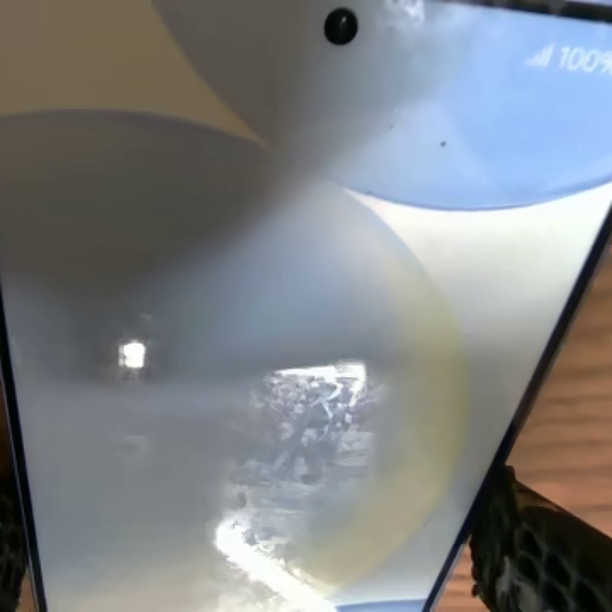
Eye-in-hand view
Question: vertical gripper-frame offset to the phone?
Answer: Shift 57 mm up to line up.

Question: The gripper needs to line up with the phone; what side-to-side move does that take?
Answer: Close to 6 mm to the right.

